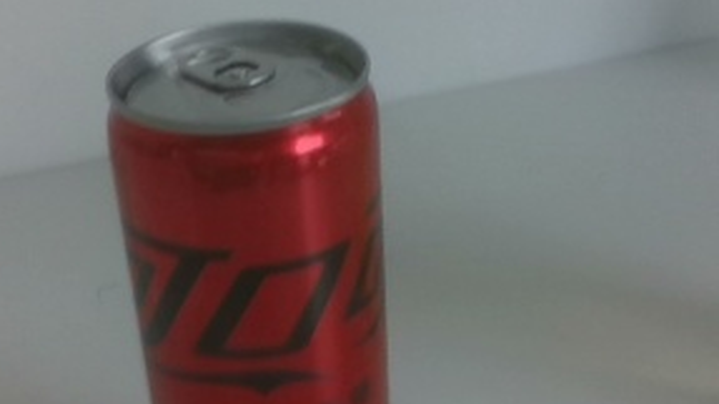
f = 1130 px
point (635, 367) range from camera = 38 centimeters.
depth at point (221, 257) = 21 centimeters.
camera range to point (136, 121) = 21 centimeters.
